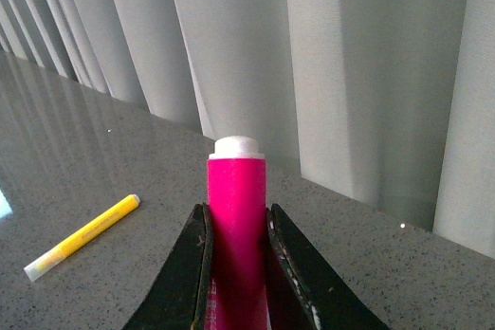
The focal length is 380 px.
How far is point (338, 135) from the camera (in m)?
0.36
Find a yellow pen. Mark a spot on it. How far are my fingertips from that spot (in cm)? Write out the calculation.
Where the fingertips would meet: at (224, 217), depth ~ 10.0 cm
Yellow pen: at (107, 218), depth ~ 40.8 cm
Ahead = object depth - fingertip depth = 40.8 - 10.0 = 30.8 cm
Right of the fingertips ~ -10.3 cm
Down from the fingertips ~ 7.0 cm
Distance = sqrt(ahead**2 + right**2 + down**2) = sqrt(30.8**2 + (-10.3)**2 + 7.0**2) = 33.2 cm
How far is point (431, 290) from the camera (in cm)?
27.7
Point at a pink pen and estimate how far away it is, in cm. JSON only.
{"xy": [236, 312], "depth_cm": 9.1}
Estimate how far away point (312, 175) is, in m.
0.42
